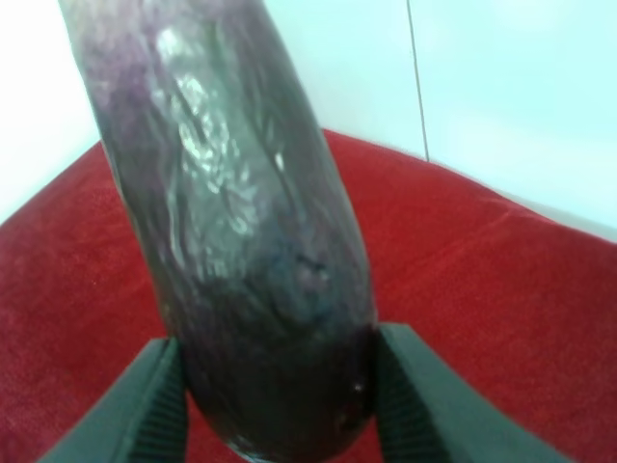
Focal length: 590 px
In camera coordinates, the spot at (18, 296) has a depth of 569 millimeters.
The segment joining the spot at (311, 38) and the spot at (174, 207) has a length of 494 millimeters.
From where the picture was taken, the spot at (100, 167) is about 669 millimeters away.
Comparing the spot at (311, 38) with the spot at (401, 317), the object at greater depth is the spot at (311, 38).
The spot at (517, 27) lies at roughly 390 millimeters from the camera.
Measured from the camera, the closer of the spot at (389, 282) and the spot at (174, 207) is the spot at (174, 207).
